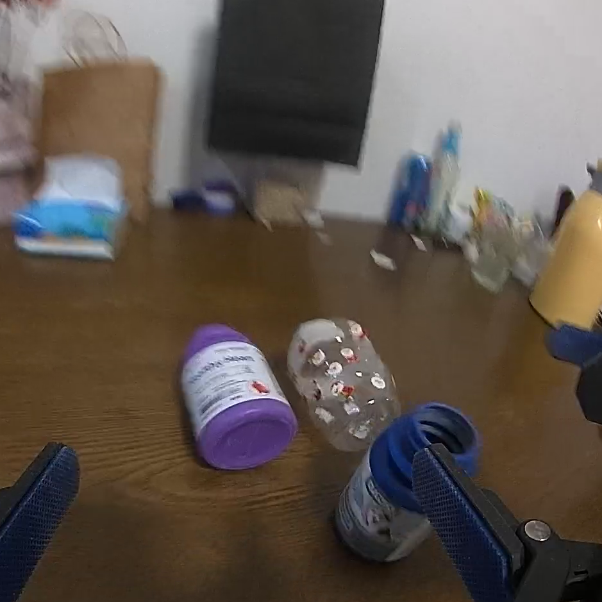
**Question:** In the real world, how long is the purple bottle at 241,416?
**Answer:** 102 mm

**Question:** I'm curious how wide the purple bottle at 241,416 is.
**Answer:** 58 mm

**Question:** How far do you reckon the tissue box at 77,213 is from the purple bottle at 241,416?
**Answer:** 371 mm

